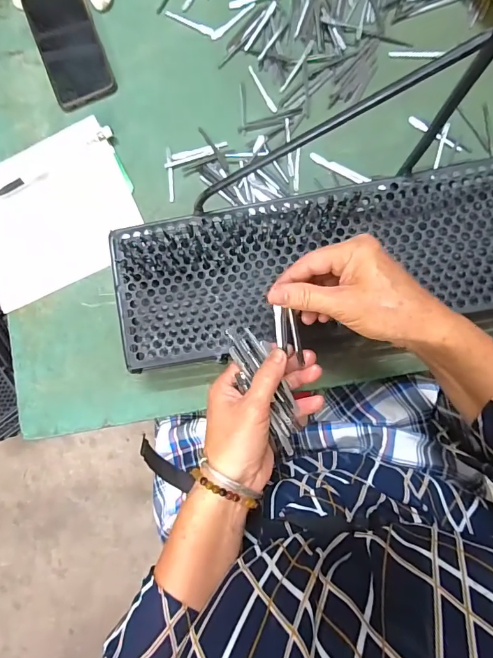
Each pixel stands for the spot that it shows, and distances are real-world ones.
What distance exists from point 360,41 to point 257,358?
0.412 m

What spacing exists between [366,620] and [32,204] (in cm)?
51.0

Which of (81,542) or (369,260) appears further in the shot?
(81,542)

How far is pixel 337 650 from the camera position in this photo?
21.2 cm

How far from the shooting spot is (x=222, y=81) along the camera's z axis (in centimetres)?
47.5

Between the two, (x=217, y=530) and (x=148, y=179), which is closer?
(x=217, y=530)

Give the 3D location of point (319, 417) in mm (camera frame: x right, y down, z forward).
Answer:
(92, 112, 499)

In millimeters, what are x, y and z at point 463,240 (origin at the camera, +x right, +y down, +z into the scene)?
(204, -84, 375)

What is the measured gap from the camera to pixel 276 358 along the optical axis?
0.328 meters

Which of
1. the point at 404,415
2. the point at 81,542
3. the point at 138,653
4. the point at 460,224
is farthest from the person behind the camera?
the point at 81,542

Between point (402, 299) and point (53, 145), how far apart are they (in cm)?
43.8

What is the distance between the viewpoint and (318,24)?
471 millimetres

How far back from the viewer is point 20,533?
1024mm

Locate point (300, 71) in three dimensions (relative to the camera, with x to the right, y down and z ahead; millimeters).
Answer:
(63, -308, 468)

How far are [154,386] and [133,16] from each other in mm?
467

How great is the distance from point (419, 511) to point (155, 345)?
286 mm

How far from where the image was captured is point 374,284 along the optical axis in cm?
28.1

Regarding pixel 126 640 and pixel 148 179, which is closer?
pixel 126 640

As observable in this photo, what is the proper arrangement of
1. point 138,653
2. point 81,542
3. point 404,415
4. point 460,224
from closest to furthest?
point 138,653 < point 460,224 < point 404,415 < point 81,542

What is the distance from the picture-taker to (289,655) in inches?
8.09

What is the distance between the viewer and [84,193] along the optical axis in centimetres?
46.4

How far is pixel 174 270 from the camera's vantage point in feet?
1.266

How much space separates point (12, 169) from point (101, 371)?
0.266m
